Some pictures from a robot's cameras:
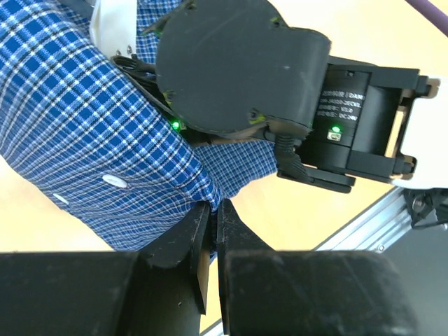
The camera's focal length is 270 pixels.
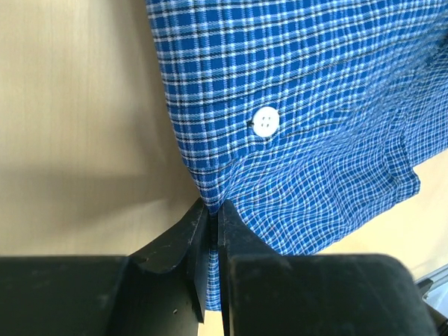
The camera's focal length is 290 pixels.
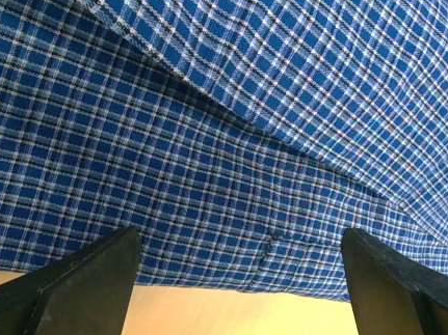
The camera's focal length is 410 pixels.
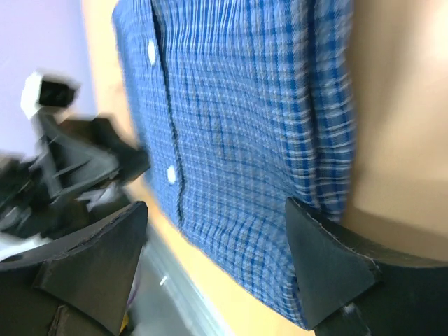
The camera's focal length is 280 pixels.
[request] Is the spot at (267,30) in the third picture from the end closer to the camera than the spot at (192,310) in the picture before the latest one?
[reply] Yes
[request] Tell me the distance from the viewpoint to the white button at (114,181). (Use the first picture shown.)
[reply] 14.5 centimeters
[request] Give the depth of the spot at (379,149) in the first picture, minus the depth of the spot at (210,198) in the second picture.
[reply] 2.6 centimeters
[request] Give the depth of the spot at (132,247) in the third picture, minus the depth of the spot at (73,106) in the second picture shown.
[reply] 3.1 centimeters
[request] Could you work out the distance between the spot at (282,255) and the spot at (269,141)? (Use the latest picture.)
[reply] 6.4 centimeters
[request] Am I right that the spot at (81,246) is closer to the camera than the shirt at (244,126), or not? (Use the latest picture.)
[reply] Yes
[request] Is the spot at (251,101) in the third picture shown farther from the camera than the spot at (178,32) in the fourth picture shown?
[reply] No
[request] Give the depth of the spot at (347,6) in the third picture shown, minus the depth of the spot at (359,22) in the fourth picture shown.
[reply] 2.1 centimeters
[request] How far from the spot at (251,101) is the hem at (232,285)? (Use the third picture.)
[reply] 7.7 centimeters
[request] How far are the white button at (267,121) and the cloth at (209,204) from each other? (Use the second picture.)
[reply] 4.6 centimeters
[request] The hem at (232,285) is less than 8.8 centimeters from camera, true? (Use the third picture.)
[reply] No
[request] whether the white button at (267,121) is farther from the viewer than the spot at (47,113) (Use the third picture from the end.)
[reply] Yes
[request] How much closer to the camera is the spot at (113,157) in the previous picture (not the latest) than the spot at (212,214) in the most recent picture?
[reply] 6.1 centimeters
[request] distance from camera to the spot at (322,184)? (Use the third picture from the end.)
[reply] 20.3 centimeters
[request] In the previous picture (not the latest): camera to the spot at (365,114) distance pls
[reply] 15.1 centimeters
